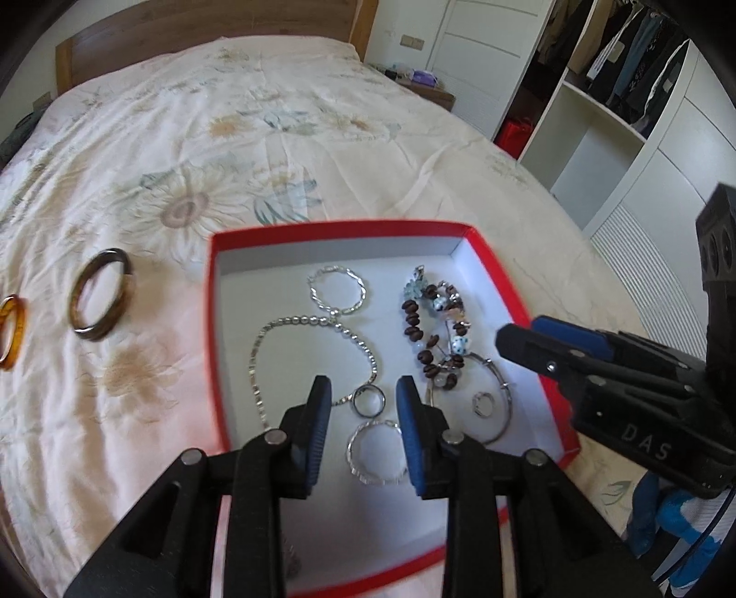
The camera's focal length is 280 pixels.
Which of pixel <354, 292> and pixel <465, 430> is the camera farther from?
Answer: Pixel <354, 292>.
Between pixel <515, 438> and pixel <558, 145>, which is at greater depth?
Answer: Pixel <558, 145>.
How much greater is the camera distance to pixel <296, 242> than to pixel <259, 408>? Give it in inches.
Answer: 1.5 inches.
